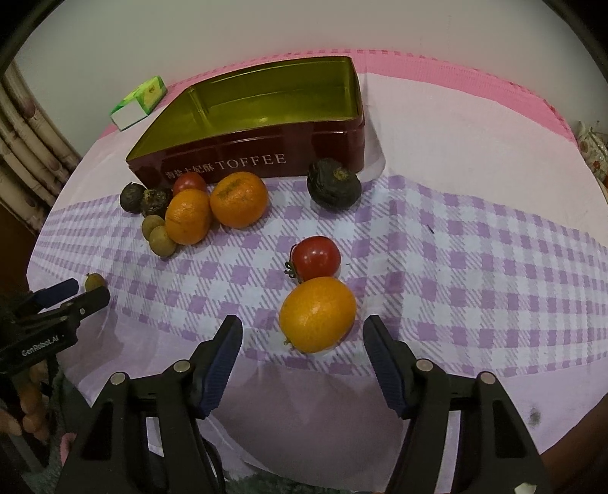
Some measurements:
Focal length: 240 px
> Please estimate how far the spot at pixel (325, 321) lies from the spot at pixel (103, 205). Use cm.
34.1 centimetres
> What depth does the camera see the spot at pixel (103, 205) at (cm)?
24.2 centimetres
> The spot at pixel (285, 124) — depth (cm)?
14.8 centimetres
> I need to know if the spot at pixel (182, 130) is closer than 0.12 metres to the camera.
no
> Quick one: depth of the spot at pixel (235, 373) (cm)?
12.6 centimetres
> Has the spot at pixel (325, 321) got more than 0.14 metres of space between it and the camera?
no
